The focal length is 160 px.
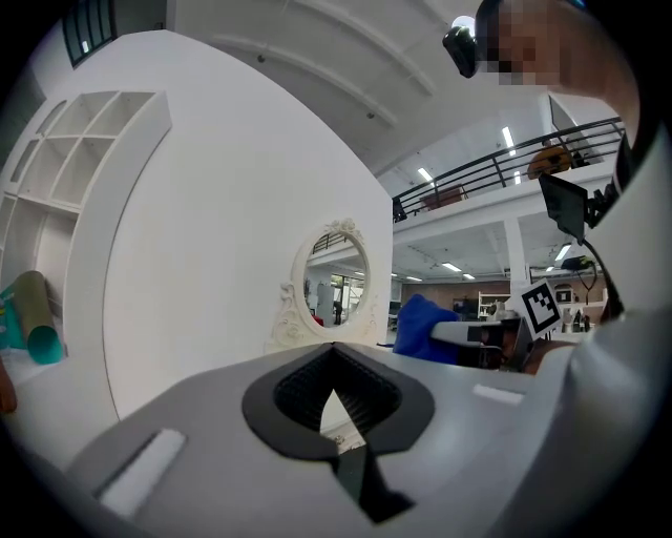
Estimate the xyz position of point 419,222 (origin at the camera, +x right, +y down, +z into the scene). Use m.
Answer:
(1.751, -0.903, 2.894)

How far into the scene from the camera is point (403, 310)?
0.231 m

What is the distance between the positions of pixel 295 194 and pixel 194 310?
0.781 metres

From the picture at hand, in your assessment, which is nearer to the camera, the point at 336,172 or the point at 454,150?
the point at 336,172

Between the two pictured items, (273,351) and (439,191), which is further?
(439,191)

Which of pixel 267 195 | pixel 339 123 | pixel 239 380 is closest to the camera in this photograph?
pixel 239 380

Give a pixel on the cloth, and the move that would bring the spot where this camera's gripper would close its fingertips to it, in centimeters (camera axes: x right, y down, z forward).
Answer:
(420, 326), offset (11.1, 2.6, 8.0)

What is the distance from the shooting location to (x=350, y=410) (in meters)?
0.084

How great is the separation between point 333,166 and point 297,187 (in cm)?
36.6

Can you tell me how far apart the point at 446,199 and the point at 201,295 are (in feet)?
11.645

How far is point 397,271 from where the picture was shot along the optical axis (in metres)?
5.107

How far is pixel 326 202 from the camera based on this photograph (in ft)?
3.138

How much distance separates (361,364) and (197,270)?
0.788 m

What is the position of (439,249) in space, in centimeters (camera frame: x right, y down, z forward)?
(284.0, -46.5, 373.2)

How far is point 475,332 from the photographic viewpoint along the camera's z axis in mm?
142

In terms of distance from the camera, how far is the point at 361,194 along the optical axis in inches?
44.86

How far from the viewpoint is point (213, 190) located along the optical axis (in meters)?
0.625

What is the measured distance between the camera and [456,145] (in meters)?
2.649
